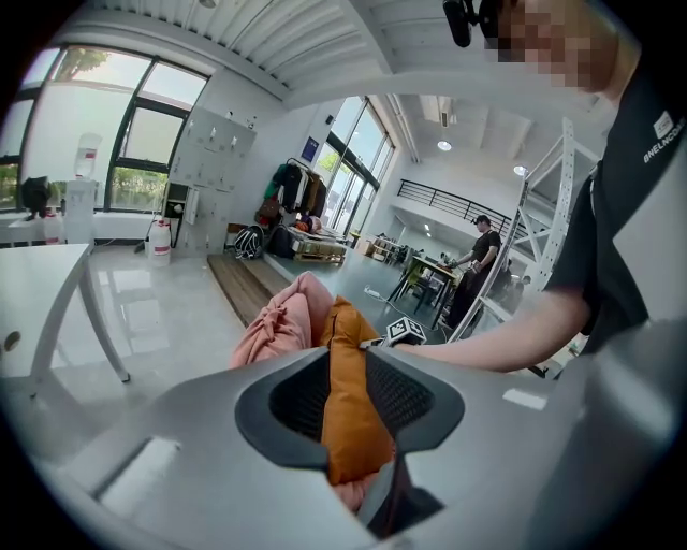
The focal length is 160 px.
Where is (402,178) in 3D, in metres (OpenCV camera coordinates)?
(2.453, -4.023, 6.349)

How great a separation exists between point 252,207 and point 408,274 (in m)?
2.711

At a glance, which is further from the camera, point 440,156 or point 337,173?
point 440,156

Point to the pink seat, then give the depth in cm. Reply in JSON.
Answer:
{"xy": [273, 329], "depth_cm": 30.9}

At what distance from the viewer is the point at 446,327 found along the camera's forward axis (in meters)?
2.096

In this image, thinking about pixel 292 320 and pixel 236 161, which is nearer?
pixel 292 320

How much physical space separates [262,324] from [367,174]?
226.95 inches

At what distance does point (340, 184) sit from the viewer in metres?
4.353

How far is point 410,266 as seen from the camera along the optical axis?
2.096 meters

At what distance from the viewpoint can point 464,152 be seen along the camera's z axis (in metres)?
4.636

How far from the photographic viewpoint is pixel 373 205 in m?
5.891

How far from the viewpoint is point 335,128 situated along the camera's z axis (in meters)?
3.176

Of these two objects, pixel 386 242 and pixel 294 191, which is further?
pixel 386 242

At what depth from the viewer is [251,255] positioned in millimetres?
1985

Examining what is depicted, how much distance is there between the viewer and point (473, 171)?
4.621 metres

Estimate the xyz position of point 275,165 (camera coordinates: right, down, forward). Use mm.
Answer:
(-1236, -1836, 2424)

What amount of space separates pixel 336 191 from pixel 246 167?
271.0 centimetres

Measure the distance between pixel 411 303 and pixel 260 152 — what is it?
3523 millimetres
